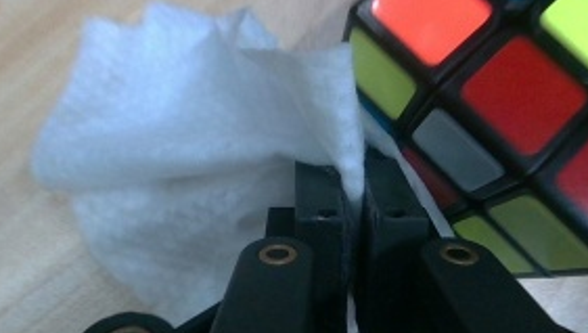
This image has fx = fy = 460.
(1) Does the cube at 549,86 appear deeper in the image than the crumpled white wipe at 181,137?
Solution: No.
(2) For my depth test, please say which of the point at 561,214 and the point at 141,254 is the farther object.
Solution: The point at 141,254, it's more distant.
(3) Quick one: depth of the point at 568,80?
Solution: Estimated at 6.8 cm.
